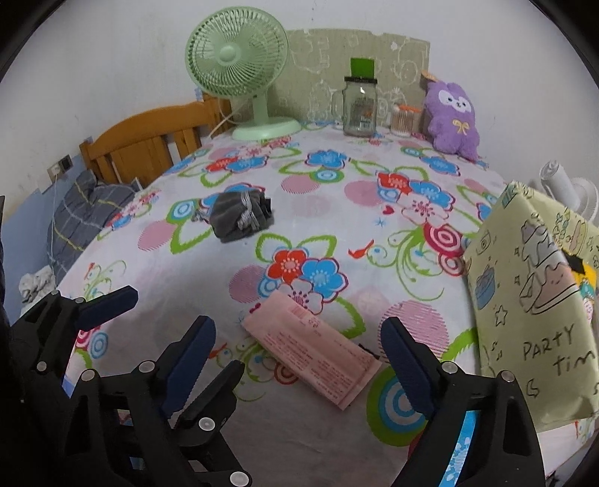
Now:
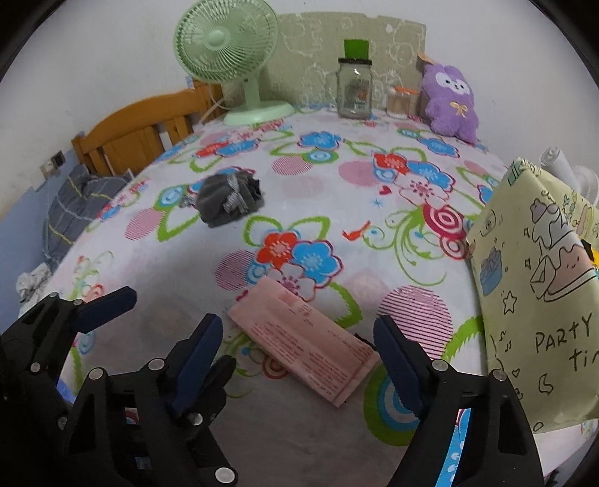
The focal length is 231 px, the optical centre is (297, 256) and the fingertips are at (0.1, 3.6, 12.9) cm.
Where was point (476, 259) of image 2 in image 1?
[472, 276]
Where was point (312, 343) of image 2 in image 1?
[320, 352]
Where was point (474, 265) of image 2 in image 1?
[470, 281]
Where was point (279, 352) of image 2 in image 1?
[291, 360]
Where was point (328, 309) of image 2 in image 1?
[334, 321]
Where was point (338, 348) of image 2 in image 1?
[344, 357]
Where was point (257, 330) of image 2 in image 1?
[270, 340]
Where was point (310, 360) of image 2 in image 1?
[318, 367]
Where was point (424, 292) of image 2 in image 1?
[423, 306]
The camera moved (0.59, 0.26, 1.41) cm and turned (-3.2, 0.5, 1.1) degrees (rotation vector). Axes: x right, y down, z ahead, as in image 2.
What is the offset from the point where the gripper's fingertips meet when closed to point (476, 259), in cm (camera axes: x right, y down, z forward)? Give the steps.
In image 1: (472, 276)
Lens distortion: too large to triangulate
Depth ≈ 14.1 cm
Right of the camera ≈ 14.1 cm
Down from the camera ≈ 0.2 cm
From the fingertips = (right, down, depth) - fingertips = (14.1, 0.2, 14.1) - (0.1, 3.6, 12.9) = (14.0, -3.4, 1.2) cm
Between the fingers? no
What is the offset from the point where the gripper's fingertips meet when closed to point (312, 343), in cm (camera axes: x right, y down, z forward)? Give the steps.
In image 1: (320, 352)
Lens distortion: small
With the camera's turn undone = (320, 352) rotated by (3.2, -0.5, -1.1) degrees = (319, 337)
Shift in x = 319 - 312 = 7 px, too small to triangulate
Depth ≈ 12.3 cm
Right of the camera ≈ 0.9 cm
Down from the camera ≈ 4.9 cm
From the fingertips = (right, down, depth) - fingertips = (0.9, 4.9, 12.3) - (0.1, 3.6, 12.9) = (0.8, 1.3, -0.6) cm
Between the fingers? maybe
